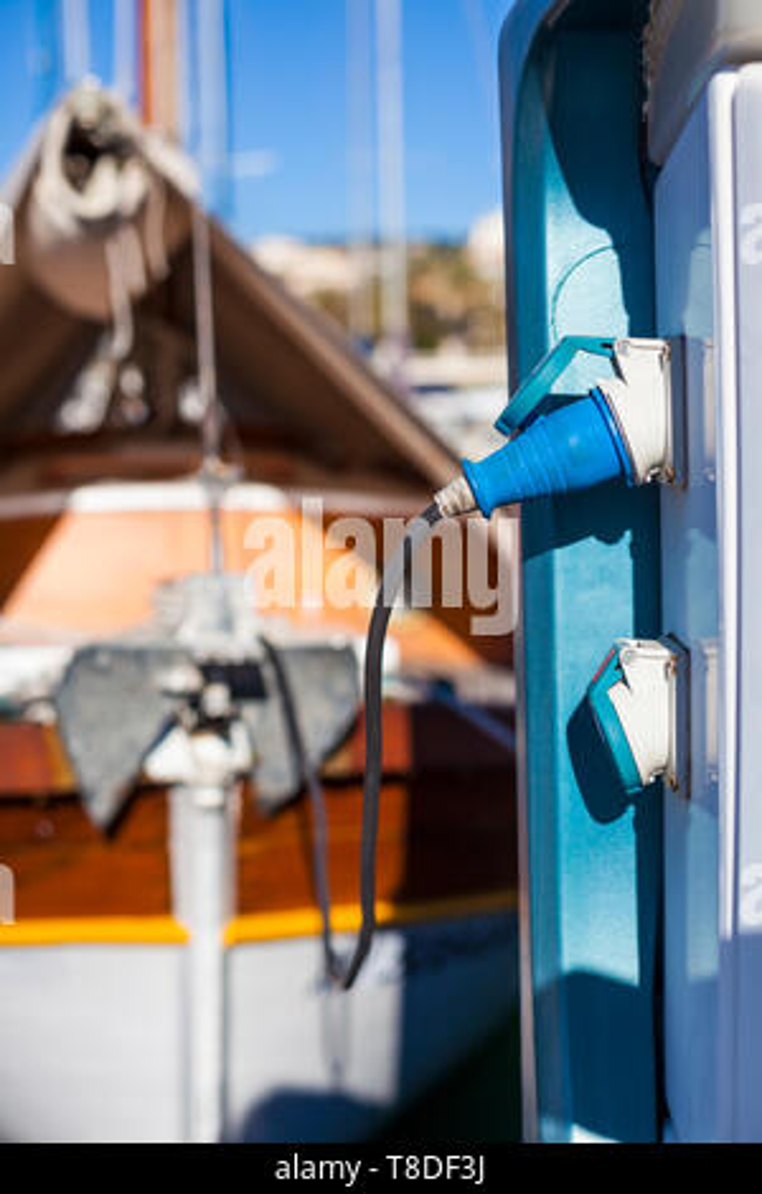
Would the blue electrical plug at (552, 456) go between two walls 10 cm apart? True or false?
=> true
